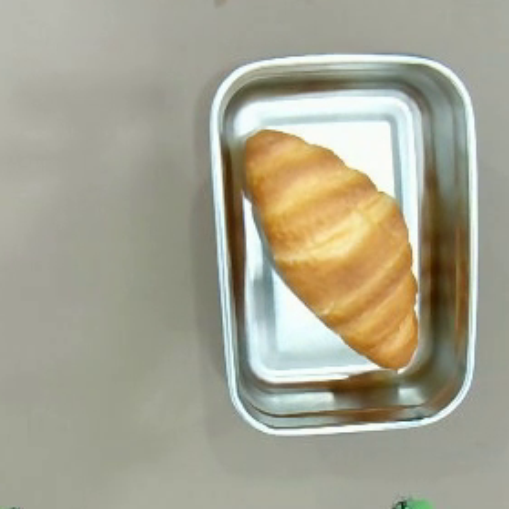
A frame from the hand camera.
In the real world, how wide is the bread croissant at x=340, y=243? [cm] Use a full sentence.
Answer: The breadth of the bread croissant at x=340, y=243 is about 6.6cm.
